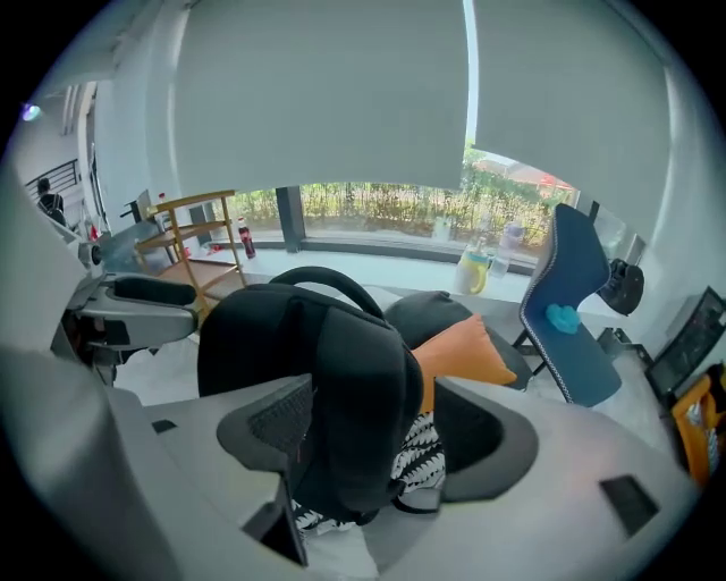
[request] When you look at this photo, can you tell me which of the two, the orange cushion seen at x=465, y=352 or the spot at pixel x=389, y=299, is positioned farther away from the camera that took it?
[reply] The spot at pixel x=389, y=299.
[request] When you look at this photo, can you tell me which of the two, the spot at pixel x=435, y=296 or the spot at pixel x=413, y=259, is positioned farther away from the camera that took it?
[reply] The spot at pixel x=413, y=259.
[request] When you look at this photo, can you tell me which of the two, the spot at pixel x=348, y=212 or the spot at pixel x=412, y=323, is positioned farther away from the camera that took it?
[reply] The spot at pixel x=348, y=212.
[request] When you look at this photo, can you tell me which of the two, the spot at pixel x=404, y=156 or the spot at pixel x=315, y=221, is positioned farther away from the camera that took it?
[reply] The spot at pixel x=315, y=221.
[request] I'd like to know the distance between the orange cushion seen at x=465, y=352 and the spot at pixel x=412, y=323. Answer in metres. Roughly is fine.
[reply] 0.20m.
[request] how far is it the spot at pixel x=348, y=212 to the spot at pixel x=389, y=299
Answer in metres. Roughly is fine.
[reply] 0.65m.
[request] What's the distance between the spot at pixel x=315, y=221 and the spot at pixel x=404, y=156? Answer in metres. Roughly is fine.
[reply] 0.69m.
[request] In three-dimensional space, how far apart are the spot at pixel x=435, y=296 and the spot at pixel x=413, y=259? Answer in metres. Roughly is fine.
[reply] 0.43m.
